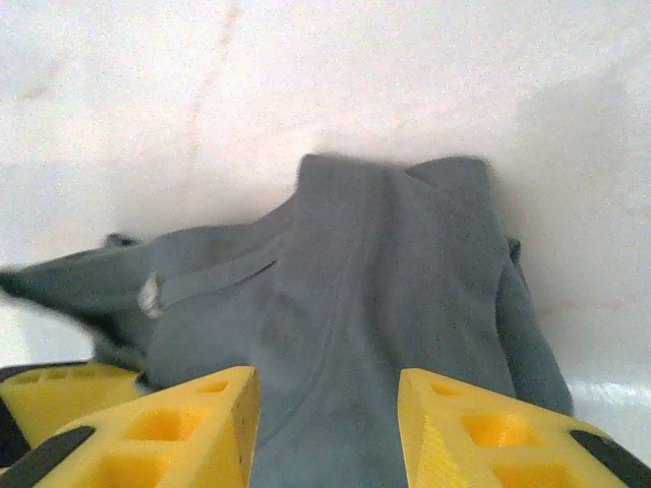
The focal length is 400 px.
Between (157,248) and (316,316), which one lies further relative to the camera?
(157,248)

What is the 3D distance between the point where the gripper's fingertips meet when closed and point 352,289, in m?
0.04

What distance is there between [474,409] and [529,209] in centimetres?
8.1

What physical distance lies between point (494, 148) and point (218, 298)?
0.391 ft

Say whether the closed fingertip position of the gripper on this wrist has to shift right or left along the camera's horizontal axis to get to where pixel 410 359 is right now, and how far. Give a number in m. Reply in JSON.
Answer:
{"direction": "right", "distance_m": 0.026}

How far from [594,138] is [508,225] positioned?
35 mm

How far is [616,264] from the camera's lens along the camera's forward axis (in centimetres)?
12.1

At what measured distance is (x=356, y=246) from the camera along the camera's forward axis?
5.41 inches

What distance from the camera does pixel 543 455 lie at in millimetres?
58

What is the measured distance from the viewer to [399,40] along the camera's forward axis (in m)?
0.14

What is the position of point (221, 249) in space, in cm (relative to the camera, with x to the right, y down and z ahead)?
(-4.4, 0.2, 17.3)

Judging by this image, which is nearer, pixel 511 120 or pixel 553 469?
pixel 553 469

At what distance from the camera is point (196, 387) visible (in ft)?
0.26

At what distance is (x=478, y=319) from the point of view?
0.403ft

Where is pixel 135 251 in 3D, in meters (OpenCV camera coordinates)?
(-0.088, 0.004, 0.186)

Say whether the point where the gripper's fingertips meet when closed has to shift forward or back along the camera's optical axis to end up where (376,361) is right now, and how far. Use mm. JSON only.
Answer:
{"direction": "forward", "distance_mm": 34}

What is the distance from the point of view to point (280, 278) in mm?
148

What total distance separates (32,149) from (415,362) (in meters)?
0.28

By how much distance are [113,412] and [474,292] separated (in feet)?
0.33

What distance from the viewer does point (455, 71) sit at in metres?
0.13

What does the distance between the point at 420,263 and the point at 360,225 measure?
24mm

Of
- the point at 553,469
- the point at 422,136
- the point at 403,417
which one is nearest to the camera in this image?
the point at 553,469

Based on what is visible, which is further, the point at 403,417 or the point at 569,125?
the point at 569,125

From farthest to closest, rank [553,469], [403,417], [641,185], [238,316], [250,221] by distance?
[250,221] > [238,316] > [641,185] > [403,417] > [553,469]

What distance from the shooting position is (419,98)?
13.7 centimetres

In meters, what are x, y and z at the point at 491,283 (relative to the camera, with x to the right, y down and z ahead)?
(0.052, 0.012, 0.124)

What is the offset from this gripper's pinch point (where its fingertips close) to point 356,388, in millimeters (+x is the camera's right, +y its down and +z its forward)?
(9, 14, 36)
